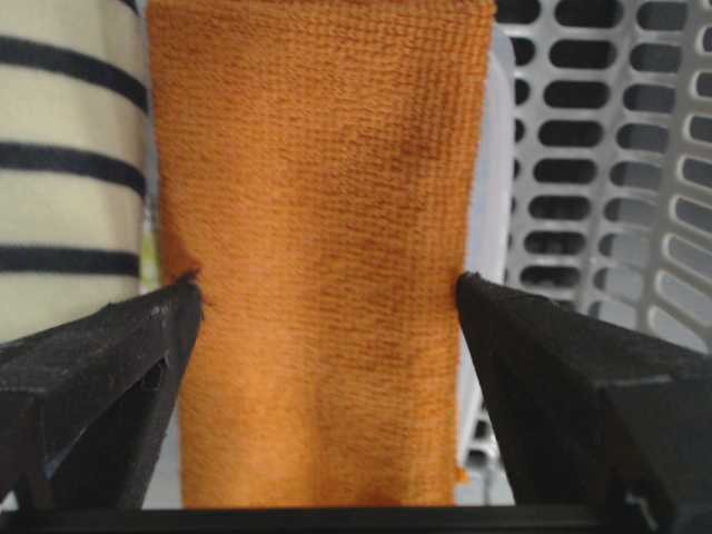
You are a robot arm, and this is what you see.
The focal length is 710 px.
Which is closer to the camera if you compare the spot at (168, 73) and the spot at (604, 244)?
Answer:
spot at (168, 73)
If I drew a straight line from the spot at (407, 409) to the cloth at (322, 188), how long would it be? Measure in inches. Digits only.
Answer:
2.0
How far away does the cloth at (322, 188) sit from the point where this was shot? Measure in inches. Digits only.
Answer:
5.7
